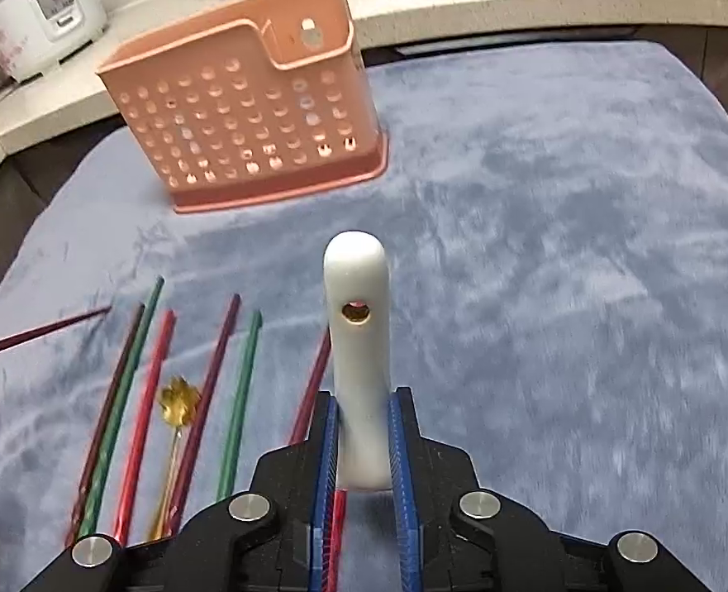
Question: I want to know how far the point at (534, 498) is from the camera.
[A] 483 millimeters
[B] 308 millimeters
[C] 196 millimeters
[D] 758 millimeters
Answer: [C]

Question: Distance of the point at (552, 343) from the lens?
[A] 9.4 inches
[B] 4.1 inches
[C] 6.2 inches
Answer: [A]

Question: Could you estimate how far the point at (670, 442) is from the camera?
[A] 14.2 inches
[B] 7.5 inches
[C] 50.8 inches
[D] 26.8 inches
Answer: [B]

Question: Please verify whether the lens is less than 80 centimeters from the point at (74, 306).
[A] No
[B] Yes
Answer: [B]

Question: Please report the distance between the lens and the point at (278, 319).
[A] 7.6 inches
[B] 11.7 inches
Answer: [B]

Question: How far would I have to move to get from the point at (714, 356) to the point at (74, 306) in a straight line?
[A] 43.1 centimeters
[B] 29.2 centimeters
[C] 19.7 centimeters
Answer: [A]

